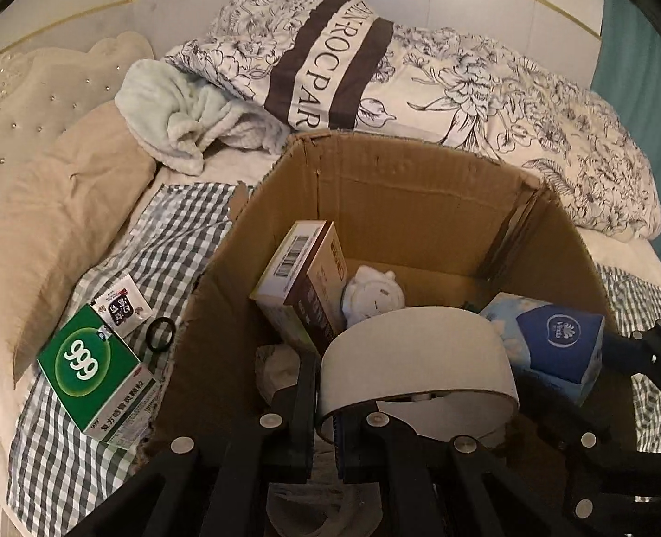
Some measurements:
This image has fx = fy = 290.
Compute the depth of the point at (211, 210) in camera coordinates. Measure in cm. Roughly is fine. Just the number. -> 37
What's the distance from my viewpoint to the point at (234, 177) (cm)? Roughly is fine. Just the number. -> 43
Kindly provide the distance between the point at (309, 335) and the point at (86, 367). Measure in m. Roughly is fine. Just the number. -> 0.17
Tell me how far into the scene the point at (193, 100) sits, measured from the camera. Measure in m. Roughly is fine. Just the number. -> 0.41
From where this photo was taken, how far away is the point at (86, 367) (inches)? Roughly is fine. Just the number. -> 6
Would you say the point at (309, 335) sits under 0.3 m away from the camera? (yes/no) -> yes
